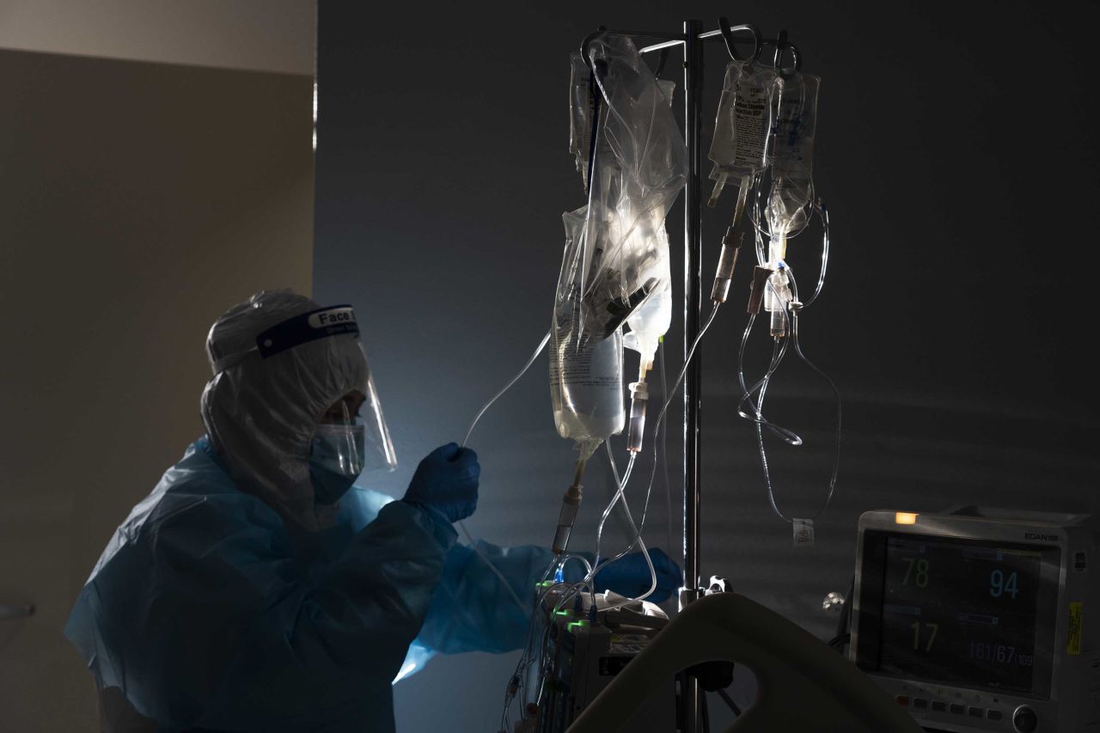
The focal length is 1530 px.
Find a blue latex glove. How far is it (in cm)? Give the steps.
Location: (639, 576)
Endpoints: (596, 578), (682, 575)
Span in pixels = √((682 − 596)² + (578 − 575)²) = 86 px
Actual span ≈ 10.5 cm
Depth = focal length × actual span ÷ span in pixels = 1530 × 10.5 ÷ 86 = 186.8 cm
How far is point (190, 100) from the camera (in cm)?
238.0
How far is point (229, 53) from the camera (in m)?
2.523
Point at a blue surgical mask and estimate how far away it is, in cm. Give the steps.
Location: (336, 461)
Endpoints: (323, 503), (345, 425)
Span in pixels = √((345 − 323)² + (503 − 425)²) = 81 px
Actual span ≈ 10.1 cm
Depth = focal length × actual span ÷ span in pixels = 1530 × 10.1 ÷ 81 = 190.8 cm
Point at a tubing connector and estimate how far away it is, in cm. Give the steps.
Location: (569, 510)
Endpoints: (557, 553), (583, 459)
Span in pixels = √((583 − 557)² + (553 − 459)²) = 98 px
Actual span ≈ 10.4 cm
Depth = focal length × actual span ÷ span in pixels = 1530 × 10.4 ÷ 98 = 162.4 cm
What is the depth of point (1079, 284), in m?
1.799
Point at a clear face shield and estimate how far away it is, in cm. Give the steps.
Location: (346, 415)
Endpoints: (314, 312), (353, 481)
Span in pixels = √((353 − 314)² + (481 − 312)²) = 173 px
Actual span ≈ 21.8 cm
Depth = focal length × actual span ÷ span in pixels = 1530 × 21.8 ÷ 173 = 192.8 cm
